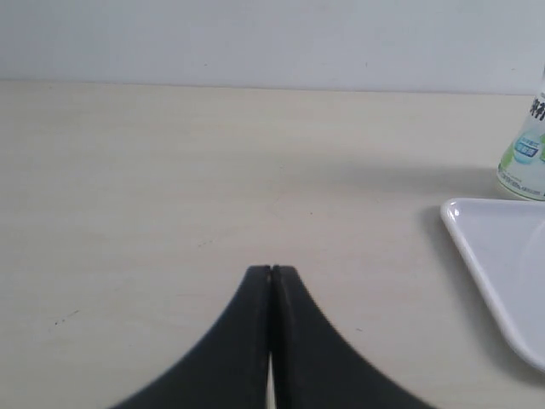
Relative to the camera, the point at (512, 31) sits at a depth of 26 in.
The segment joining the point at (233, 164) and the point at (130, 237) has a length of 6 in.
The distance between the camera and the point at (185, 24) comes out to 25 in.
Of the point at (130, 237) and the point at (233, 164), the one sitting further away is the point at (233, 164).
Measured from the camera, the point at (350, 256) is 15 in away.
